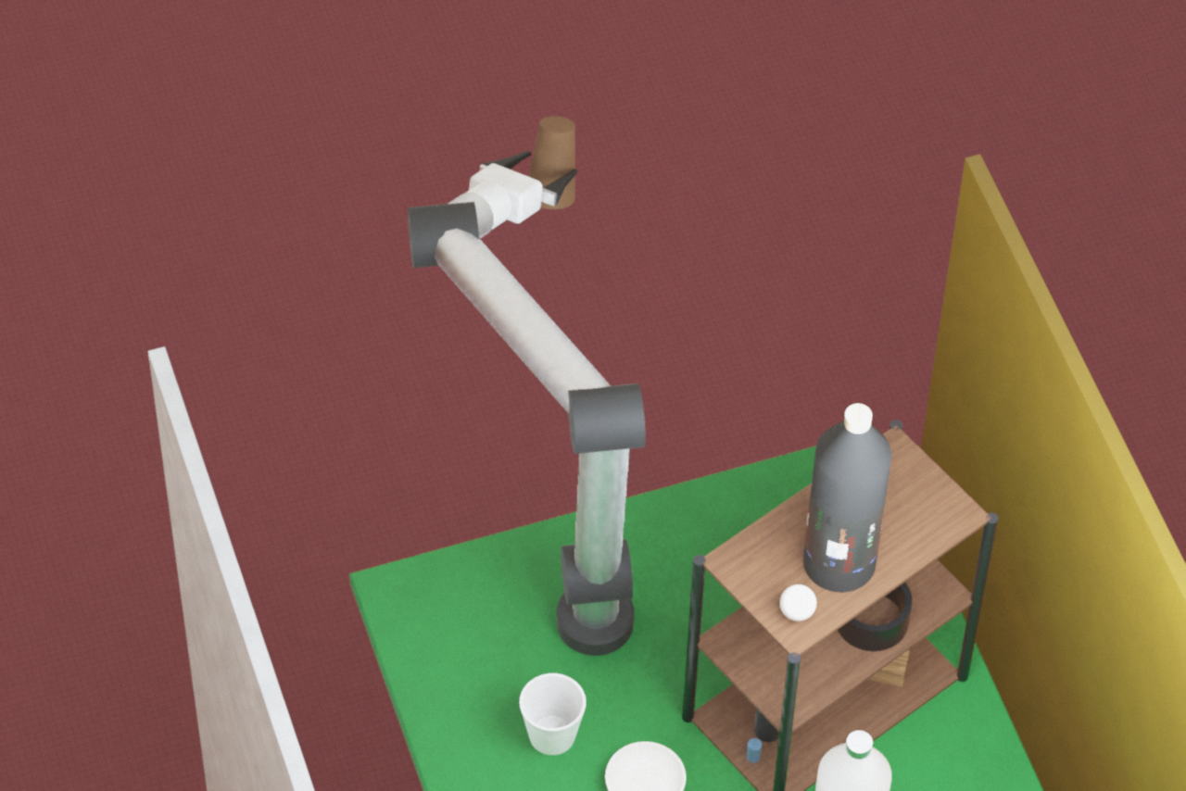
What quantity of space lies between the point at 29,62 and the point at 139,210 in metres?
0.388

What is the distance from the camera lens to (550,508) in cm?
623.2

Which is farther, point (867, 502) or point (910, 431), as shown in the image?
point (910, 431)

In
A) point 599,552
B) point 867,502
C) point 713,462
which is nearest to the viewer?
point 867,502

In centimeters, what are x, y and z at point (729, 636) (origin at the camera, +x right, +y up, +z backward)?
(17.0, -30.0, -479.3)

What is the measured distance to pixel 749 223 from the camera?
21.552 feet

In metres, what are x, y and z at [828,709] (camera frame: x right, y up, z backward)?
(0.302, -0.403, -4.950)

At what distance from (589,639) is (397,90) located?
6.483 ft

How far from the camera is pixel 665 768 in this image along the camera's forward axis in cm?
489.5

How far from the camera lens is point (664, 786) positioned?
16.022 feet

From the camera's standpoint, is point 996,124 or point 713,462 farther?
point 996,124

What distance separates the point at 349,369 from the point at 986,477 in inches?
64.11

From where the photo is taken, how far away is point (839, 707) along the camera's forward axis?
4953 millimetres

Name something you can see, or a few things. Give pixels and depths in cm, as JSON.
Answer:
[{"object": "ball", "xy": [798, 602], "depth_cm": 455.8}]

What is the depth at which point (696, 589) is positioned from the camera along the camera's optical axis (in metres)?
4.678

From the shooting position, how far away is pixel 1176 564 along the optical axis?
4.445 m

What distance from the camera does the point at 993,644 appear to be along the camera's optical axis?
5.210 meters

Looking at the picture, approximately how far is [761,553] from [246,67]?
237.9cm
